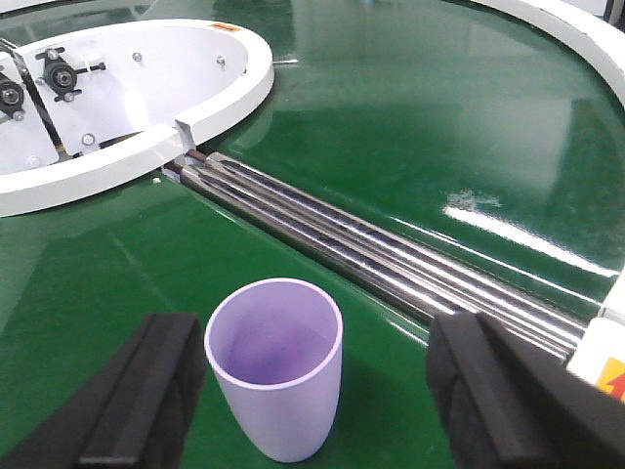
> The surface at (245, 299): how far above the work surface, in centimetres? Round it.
9 cm
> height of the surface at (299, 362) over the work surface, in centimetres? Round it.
3 cm
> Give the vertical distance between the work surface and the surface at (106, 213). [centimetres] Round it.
0 cm
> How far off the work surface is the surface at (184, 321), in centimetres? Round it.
23 cm
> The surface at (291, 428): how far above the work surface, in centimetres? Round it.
6 cm
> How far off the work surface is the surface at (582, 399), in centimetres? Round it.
24 cm
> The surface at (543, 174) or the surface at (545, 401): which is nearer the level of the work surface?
The surface at (543, 174)
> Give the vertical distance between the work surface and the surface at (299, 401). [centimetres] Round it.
8 cm
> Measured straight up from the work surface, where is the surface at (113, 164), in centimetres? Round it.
3 cm
